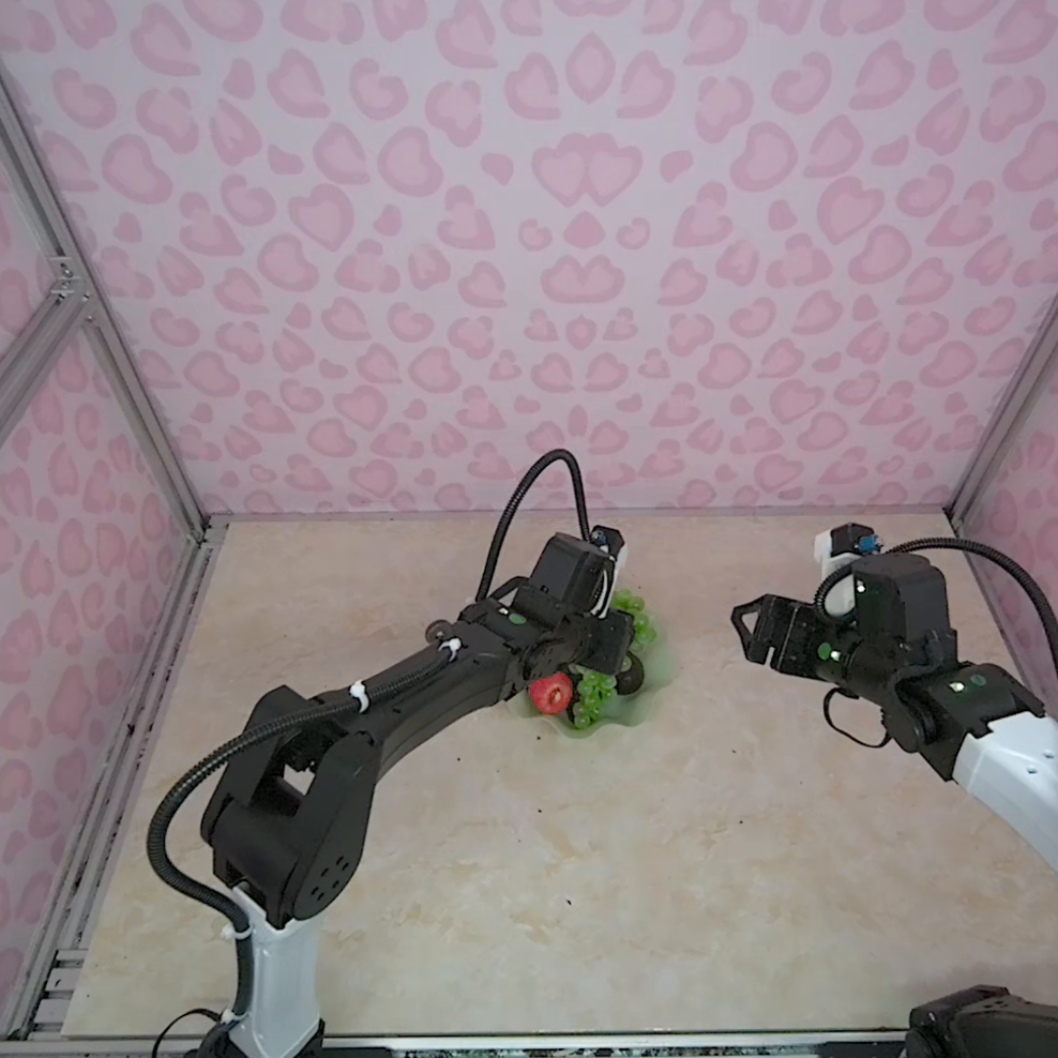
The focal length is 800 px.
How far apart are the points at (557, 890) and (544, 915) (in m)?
0.029
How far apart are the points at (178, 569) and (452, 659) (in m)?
0.796
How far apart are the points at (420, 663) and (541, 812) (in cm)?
39.7
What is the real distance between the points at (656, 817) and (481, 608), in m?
0.389
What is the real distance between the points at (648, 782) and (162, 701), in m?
0.639
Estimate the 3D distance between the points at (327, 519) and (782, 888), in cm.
82.3
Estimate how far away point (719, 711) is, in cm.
101.5
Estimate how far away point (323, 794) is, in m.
0.497
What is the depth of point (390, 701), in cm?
55.8
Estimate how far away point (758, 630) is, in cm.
74.6
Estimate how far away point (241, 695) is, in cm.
103.9
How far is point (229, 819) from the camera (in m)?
0.525
